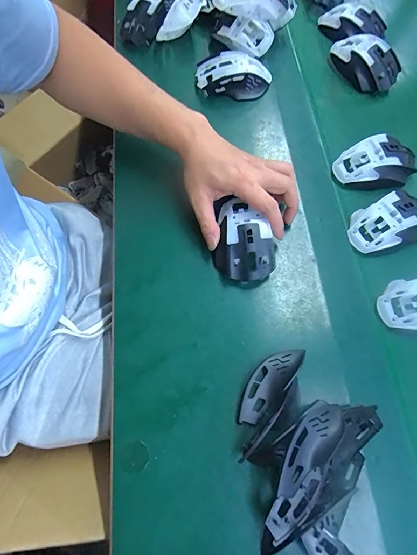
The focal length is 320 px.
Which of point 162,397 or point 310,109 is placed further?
point 310,109

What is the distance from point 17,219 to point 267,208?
279 mm

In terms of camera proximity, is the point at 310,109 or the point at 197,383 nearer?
the point at 197,383

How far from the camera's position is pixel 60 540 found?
31.6 centimetres

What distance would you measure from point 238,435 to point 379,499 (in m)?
0.146

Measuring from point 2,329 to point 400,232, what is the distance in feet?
1.529

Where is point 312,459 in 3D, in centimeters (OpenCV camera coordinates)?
(9.6, 16.7, 29.6)

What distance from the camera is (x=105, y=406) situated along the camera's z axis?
39.4 cm

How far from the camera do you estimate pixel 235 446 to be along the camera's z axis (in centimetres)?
32.4

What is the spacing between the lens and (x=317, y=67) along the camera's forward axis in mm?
550

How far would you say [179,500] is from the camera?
0.308m

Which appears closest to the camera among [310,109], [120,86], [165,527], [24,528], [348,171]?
[165,527]

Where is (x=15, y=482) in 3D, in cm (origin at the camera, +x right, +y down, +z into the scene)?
(-23.2, 24.7, 38.9)

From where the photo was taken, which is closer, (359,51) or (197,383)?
(197,383)

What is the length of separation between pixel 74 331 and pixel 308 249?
1.041 ft

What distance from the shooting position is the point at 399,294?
1.240ft

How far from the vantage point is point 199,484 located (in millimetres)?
313

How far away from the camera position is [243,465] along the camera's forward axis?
0.317 metres

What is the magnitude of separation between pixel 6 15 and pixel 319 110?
42.1 cm

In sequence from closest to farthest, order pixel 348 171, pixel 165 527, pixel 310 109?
1. pixel 165 527
2. pixel 348 171
3. pixel 310 109

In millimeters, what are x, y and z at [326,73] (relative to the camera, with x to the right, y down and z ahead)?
(198, -344, 542)

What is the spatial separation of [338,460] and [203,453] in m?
0.130

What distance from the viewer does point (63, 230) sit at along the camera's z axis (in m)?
0.488
